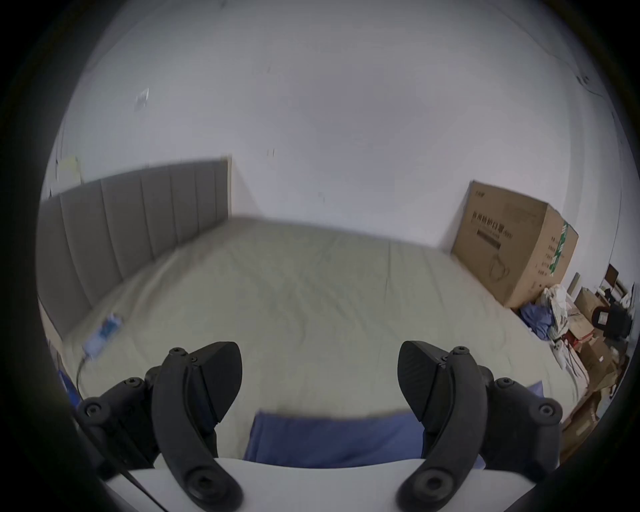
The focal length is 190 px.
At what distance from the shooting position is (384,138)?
88.2cm

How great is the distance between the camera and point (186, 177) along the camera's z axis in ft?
2.138

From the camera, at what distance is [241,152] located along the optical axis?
0.987 metres

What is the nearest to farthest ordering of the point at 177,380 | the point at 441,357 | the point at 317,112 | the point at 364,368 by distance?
the point at 177,380 → the point at 441,357 → the point at 364,368 → the point at 317,112

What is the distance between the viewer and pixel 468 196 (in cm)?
93.7

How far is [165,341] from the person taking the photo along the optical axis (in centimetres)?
30.1

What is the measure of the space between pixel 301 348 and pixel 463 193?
126.5 cm

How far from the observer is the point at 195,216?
77.6 cm

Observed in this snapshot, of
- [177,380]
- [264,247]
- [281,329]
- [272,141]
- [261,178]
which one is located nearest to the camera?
[177,380]

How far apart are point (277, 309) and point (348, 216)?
793mm

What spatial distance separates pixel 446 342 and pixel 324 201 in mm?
932

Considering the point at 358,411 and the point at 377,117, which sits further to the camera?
the point at 377,117

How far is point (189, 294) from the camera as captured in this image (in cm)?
45.0

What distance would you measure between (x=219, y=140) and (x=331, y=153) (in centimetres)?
72.7

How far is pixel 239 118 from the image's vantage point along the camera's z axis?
2.900 feet

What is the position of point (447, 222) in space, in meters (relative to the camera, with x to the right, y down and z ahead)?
(0.833, -0.222, 1.044)

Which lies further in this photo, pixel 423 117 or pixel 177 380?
pixel 423 117

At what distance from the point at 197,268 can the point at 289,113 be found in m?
0.937

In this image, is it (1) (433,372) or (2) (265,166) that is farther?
(2) (265,166)

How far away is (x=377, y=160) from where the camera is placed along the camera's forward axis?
0.944 metres

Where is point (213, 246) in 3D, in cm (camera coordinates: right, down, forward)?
(-45.4, -4.2, 72.2)

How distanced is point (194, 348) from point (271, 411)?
209mm

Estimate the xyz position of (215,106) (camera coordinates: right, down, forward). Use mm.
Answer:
(-680, -974, 841)
